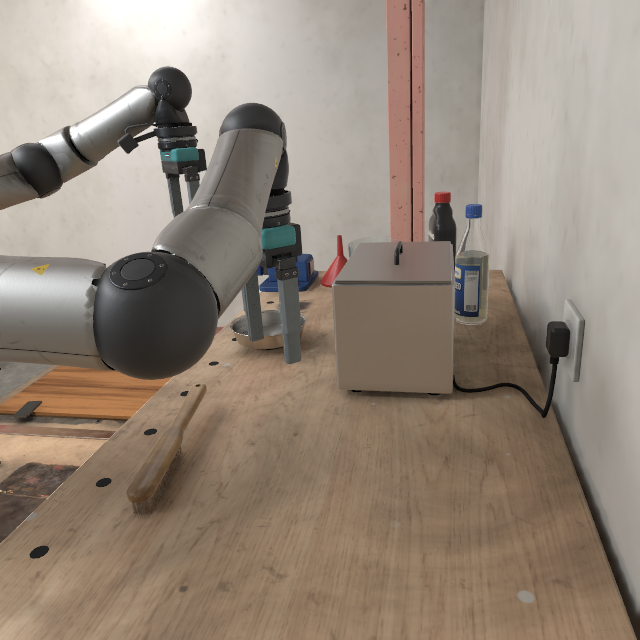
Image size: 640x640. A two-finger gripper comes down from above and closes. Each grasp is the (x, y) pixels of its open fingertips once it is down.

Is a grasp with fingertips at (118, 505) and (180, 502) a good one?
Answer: No

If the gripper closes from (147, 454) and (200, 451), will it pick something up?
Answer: Yes

